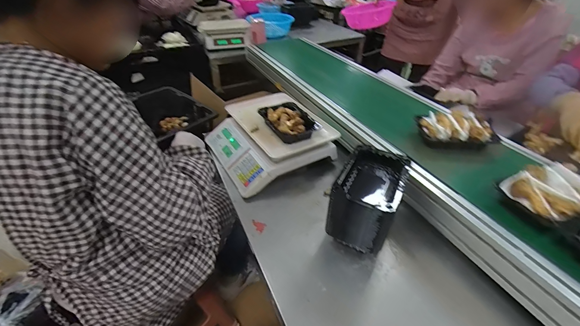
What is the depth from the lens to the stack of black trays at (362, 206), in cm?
63.2
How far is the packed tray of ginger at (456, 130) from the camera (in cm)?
73.6
